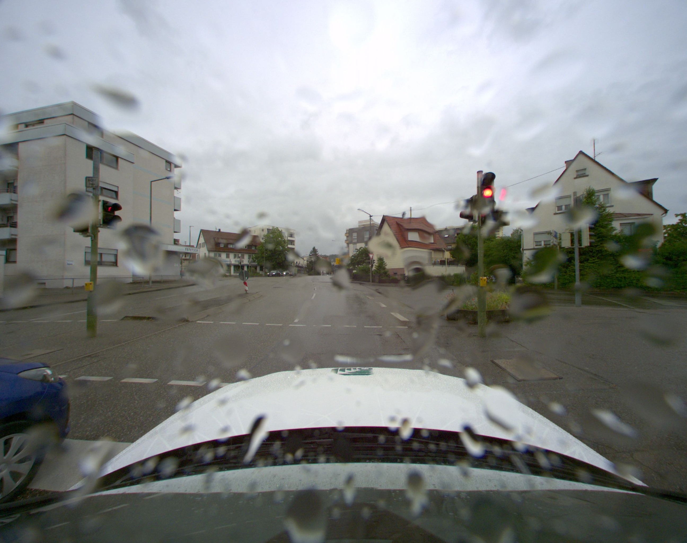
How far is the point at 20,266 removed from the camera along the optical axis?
68.5 ft

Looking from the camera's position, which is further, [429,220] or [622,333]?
[429,220]

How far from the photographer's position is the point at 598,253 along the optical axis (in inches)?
718

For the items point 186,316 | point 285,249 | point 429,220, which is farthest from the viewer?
point 285,249

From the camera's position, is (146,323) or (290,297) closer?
(146,323)

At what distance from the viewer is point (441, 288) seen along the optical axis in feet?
71.5

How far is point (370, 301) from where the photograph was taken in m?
12.7

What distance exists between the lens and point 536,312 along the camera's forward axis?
7.46 m

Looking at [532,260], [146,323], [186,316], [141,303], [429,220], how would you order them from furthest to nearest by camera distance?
[429,220] > [532,260] > [141,303] > [186,316] > [146,323]

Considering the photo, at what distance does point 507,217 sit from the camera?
523cm

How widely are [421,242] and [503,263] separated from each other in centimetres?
991

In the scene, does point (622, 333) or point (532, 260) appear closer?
point (622, 333)

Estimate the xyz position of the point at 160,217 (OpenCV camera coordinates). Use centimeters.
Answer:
(-2177, -603, 2983)

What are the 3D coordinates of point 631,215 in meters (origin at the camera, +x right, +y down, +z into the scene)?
(20.72, -3.89, 18.79)

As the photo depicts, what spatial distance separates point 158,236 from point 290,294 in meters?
23.4

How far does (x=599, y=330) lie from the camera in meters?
5.51

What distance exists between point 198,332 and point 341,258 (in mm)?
56552

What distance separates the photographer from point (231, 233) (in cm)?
7825

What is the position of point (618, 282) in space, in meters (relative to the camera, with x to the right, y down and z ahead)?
(18.20, 0.85, 17.31)

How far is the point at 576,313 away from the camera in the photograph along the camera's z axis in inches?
302

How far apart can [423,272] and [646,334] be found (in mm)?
24834

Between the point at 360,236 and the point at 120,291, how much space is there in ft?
165

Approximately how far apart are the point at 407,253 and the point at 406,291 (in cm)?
1548
